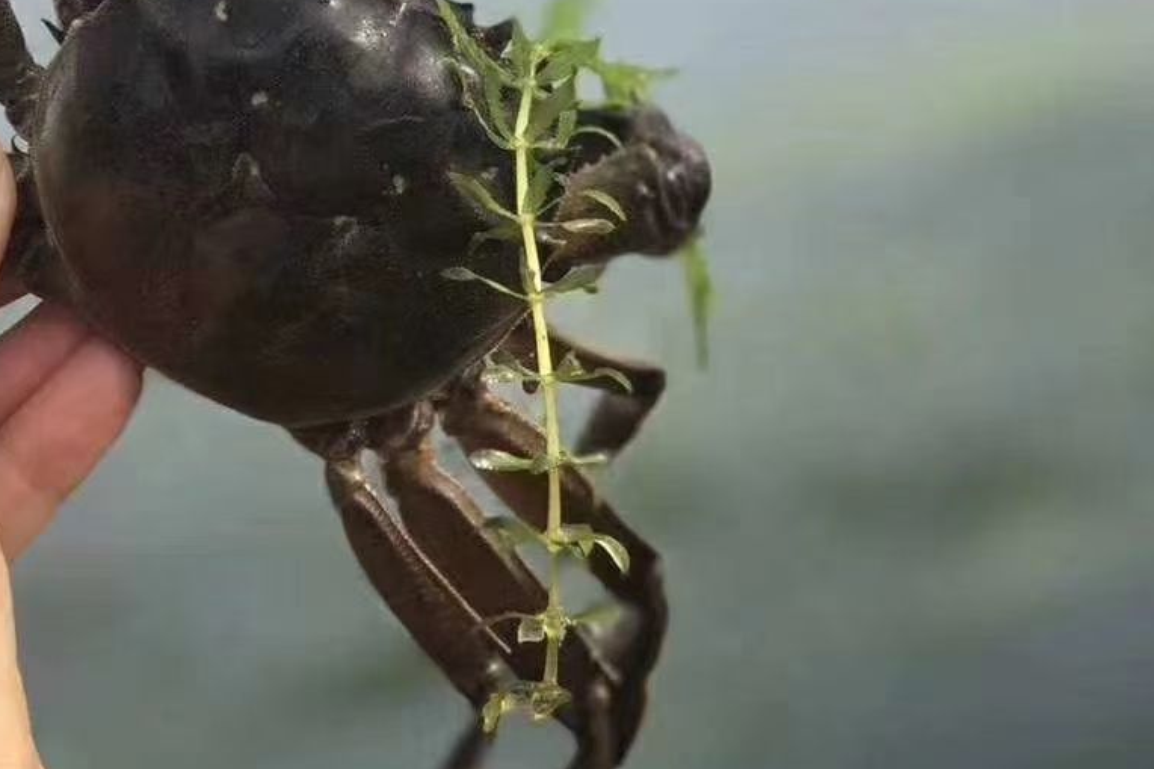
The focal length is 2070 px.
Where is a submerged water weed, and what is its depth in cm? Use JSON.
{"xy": [546, 165], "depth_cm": 28.2}
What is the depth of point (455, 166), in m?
0.282
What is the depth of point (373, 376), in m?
0.305
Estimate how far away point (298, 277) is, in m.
0.292
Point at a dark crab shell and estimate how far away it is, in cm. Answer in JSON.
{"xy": [272, 174], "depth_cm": 28.5}
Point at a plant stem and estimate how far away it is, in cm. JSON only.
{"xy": [544, 370], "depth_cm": 26.1}
